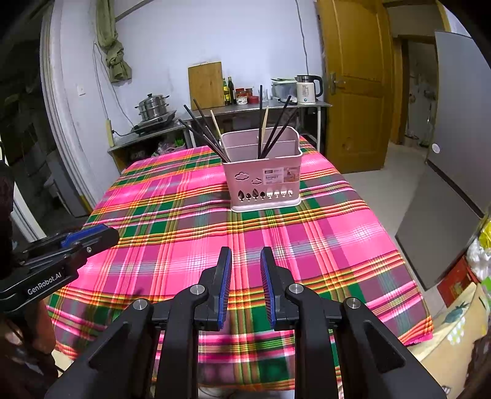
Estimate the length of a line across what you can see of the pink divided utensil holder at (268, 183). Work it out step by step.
Real size ~ 13.8 cm
Opposite edges: (225, 173), (300, 164)
Size in the image = sqrt((300 - 225)**2 + (173 - 164)**2) = 76 px
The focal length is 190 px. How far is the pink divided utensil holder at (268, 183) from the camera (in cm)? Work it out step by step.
Depth = focal length * real size / size in the image = 190 * 13.8 / 76 = 34.5 cm
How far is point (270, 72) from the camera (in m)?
1.420
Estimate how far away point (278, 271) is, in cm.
9.8
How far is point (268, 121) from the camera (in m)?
1.619
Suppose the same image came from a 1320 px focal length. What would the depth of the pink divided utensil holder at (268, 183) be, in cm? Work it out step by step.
Depth = focal length * real size / size in the image = 1320 * 13.8 / 76 = 239.7 cm
